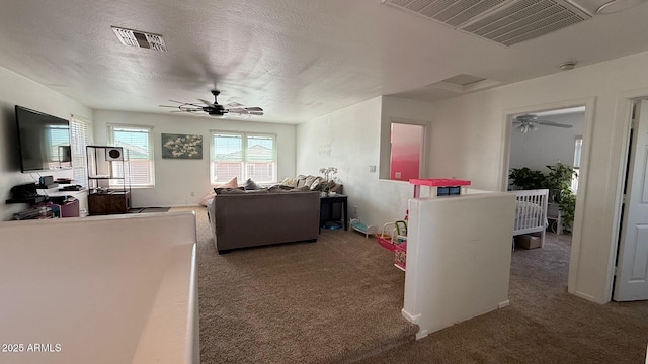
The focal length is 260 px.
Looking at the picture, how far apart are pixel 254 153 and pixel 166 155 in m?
2.18

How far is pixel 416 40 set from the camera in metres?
2.33

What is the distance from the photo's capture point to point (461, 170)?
4305 millimetres

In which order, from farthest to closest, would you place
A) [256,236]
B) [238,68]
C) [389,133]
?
1. [389,133]
2. [256,236]
3. [238,68]

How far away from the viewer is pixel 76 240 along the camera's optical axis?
4.27 feet

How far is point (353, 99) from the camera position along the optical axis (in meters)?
4.64

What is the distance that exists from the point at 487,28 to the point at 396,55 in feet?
2.68

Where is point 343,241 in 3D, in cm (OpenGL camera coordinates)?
(31, -93, -416)

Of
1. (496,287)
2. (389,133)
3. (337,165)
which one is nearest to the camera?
(496,287)

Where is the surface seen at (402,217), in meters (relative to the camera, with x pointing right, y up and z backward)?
(1.17, -0.54, -3.94)

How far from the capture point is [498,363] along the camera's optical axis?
5.86 feet

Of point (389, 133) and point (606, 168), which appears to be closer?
point (606, 168)

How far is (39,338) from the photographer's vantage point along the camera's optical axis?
1.20 meters

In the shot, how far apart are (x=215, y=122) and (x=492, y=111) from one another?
6203mm

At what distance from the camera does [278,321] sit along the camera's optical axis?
209 centimetres

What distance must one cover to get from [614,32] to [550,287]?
2.47 m

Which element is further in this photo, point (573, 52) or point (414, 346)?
point (573, 52)

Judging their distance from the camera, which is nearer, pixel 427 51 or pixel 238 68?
pixel 427 51

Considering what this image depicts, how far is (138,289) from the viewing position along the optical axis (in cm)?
129

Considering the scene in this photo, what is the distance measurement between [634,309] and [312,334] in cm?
307

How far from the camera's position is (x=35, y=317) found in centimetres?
120

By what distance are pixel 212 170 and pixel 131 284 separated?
6209 millimetres

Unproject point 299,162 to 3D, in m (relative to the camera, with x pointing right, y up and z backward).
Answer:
(-0.73, 0.58, -7.81)
